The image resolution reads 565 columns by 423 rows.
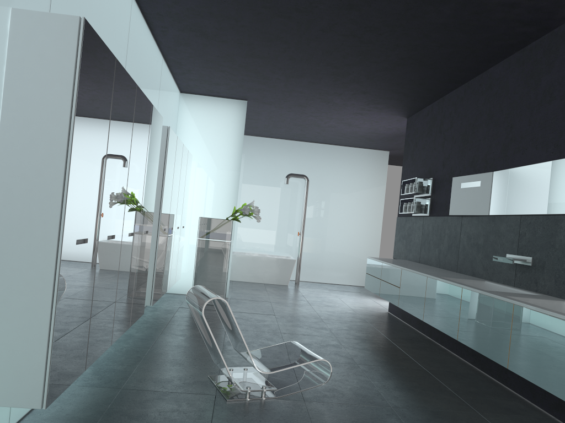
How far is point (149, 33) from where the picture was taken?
6173mm

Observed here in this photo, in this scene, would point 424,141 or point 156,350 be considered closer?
point 156,350

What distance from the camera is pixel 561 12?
4.66 metres

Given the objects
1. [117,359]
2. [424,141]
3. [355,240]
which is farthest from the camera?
[355,240]

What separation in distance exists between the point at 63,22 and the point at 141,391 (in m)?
2.89

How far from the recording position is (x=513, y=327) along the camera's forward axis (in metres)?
3.93

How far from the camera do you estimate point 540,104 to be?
203 inches

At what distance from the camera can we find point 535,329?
365 cm

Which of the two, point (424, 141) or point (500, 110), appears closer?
point (500, 110)

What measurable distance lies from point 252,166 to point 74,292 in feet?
33.8

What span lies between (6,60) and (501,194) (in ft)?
16.6

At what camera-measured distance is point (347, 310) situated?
925 cm

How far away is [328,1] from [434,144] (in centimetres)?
381

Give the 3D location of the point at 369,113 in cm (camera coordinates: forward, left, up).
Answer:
(942, -167, 209)

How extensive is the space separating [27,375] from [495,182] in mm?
5212

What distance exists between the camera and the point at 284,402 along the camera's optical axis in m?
4.19

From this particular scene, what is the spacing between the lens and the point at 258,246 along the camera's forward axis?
1314 cm

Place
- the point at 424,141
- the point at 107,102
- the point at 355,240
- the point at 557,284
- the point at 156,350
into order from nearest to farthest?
the point at 107,102, the point at 557,284, the point at 156,350, the point at 424,141, the point at 355,240

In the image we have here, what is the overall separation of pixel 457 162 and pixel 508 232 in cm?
186

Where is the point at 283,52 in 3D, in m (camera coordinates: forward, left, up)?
(6.50, -0.02, 2.26)

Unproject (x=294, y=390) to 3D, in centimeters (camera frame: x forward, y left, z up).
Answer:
(436, -11, -150)

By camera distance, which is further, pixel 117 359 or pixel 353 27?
pixel 353 27

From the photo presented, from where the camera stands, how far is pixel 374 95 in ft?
26.7
